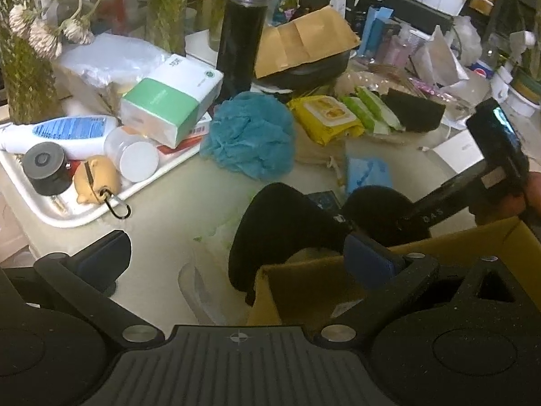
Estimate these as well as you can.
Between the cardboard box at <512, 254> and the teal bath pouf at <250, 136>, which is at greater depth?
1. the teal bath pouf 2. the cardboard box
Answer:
1. the teal bath pouf
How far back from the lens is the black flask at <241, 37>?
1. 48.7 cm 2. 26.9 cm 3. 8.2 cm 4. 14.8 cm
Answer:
1. 48.7 cm
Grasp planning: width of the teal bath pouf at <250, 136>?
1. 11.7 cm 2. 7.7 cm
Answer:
1. 11.7 cm
